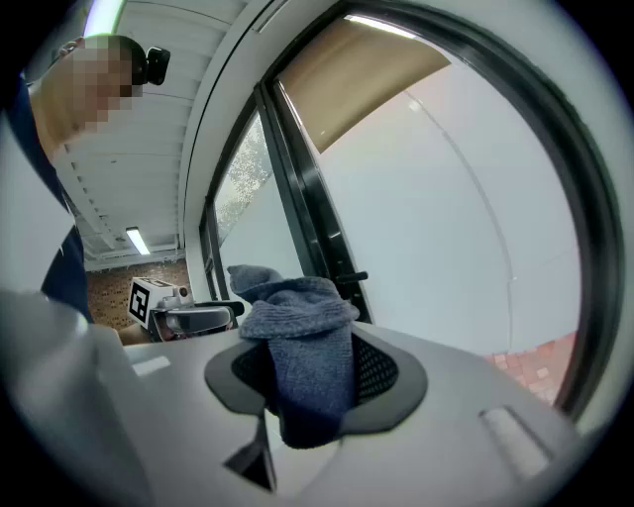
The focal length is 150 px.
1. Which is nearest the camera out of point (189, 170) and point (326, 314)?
Point (326, 314).
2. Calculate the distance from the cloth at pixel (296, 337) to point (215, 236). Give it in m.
2.107 metres.
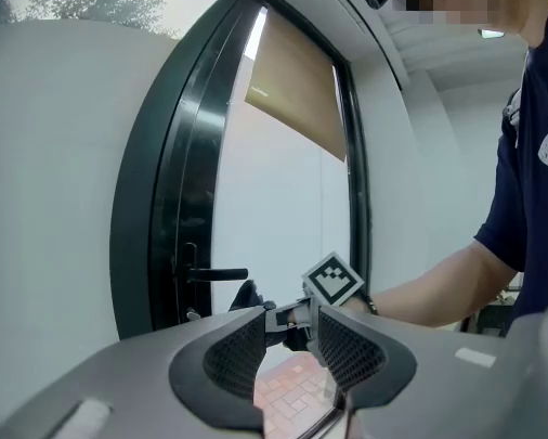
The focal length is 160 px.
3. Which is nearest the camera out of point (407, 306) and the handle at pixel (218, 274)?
Point (407, 306).
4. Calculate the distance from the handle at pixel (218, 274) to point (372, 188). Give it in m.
0.901 metres.
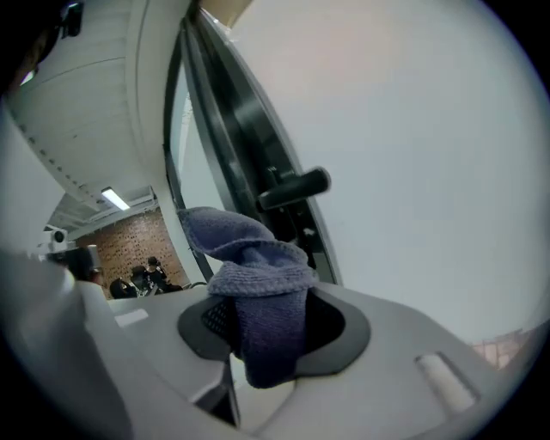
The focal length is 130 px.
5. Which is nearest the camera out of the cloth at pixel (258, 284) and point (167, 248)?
The cloth at pixel (258, 284).
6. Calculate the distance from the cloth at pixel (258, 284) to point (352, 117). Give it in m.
0.200 metres.
